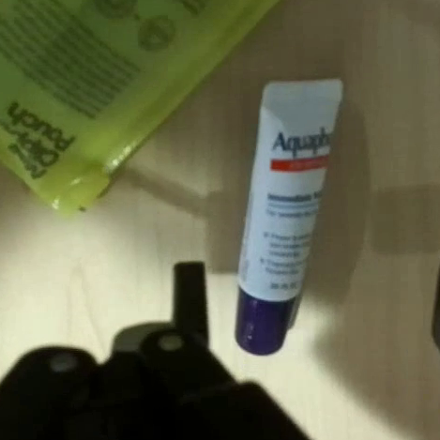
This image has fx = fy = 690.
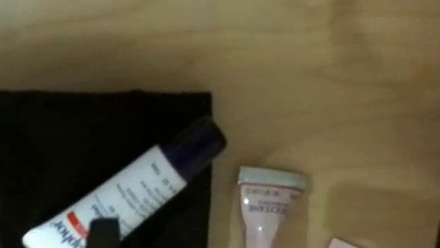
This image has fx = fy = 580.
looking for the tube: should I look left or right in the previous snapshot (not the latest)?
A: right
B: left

A

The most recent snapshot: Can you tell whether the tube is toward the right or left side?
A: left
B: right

A

